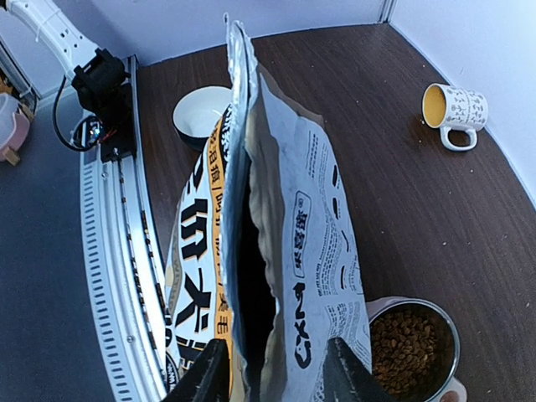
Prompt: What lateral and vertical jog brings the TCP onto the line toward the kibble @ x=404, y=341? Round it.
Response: 15 centimetres to the right, 18 centimetres down

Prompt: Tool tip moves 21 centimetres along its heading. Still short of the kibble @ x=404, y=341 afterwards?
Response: No

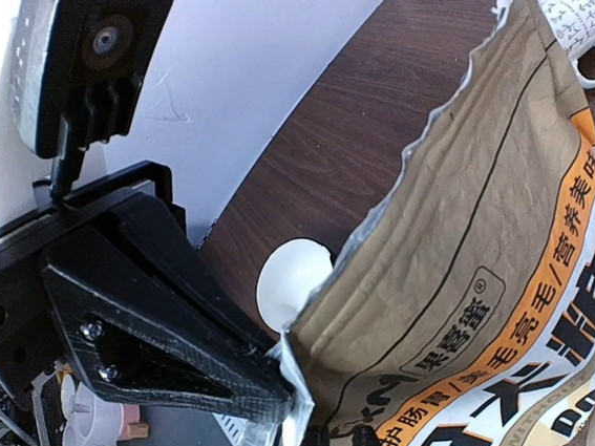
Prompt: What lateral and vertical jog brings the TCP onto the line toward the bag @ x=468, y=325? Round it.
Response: 4 centimetres to the right, 3 centimetres up

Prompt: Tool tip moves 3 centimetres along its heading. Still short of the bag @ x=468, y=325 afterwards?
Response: No

